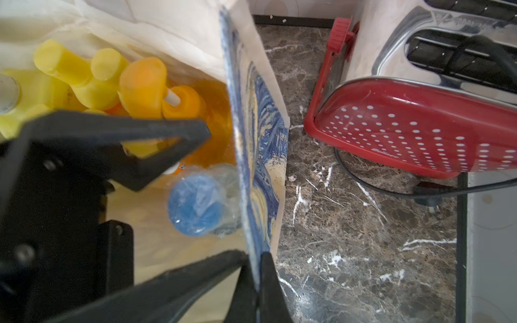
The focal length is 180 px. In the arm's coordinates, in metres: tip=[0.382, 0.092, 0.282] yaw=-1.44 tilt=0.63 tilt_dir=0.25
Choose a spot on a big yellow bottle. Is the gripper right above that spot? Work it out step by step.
Big yellow bottle: at (56, 61)
Going straight down, the gripper lands at: (270, 211)
Offset right in the image ~ -0.174 m
Offset up in the image ~ 0.137 m
Image right, in the arm's axes = (cos(yaw), sin(yaw)) = (cos(-1.44), sin(-1.44)) = (0.130, -0.991)
Image up, in the arm's axes = (-sin(yaw), cos(yaw)) = (0.991, 0.130)
Move = offset right * image right + offset up * image up = -0.174 * (0.130, -0.991) + 0.137 * (0.991, 0.130) = (0.113, 0.190) m
New position = tip + move = (0.382, 0.092) + (0.113, 0.190) = (0.495, 0.282) m
Distance to move = sqrt(0.113**2 + 0.190**2) = 0.221 m
Lined up (within 0.02 m)? 0.221 >= 0.02, so no
